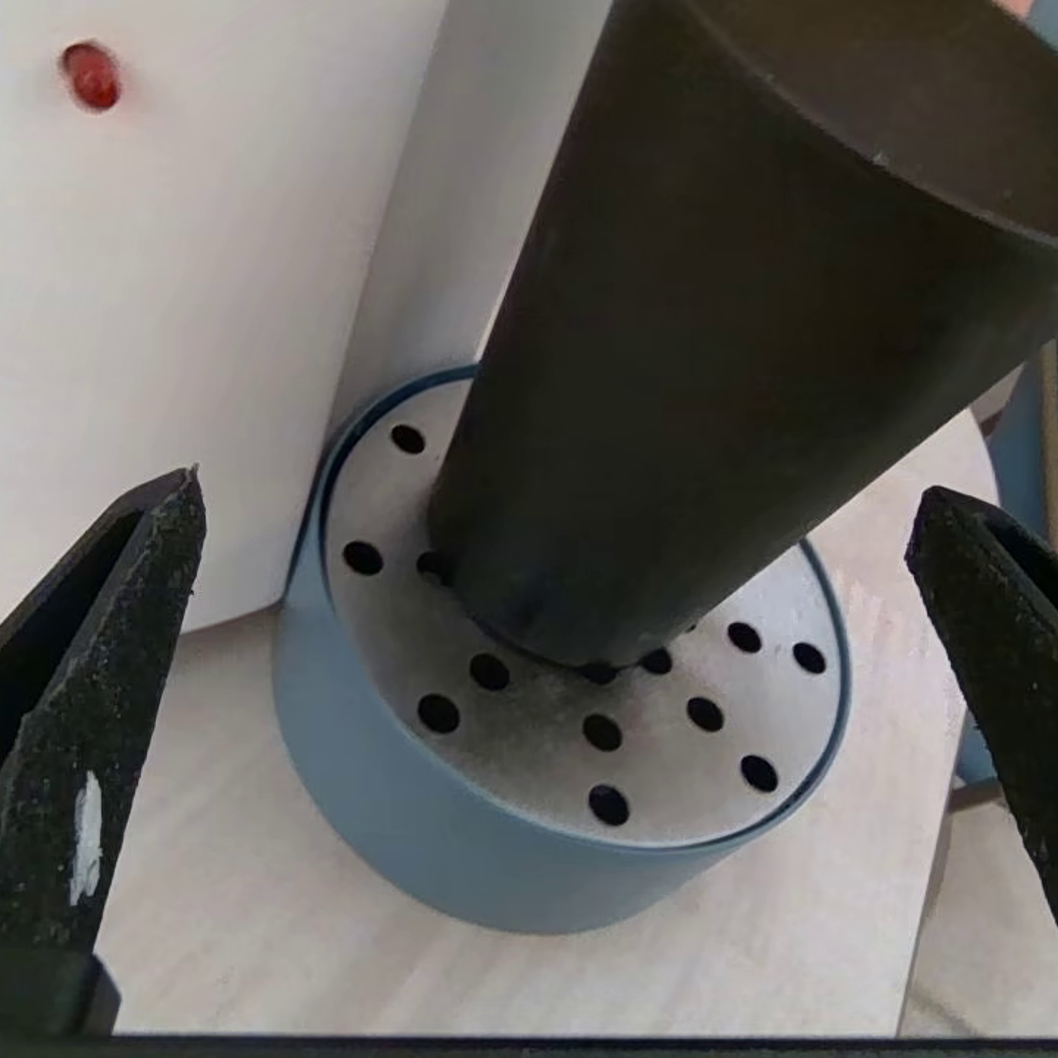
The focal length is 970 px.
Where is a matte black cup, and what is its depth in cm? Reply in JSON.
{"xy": [751, 325], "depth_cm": 11.3}
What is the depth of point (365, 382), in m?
0.196
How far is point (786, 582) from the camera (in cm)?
22.0
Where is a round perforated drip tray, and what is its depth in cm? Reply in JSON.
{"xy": [473, 838], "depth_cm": 17.3}
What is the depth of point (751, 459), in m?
0.129
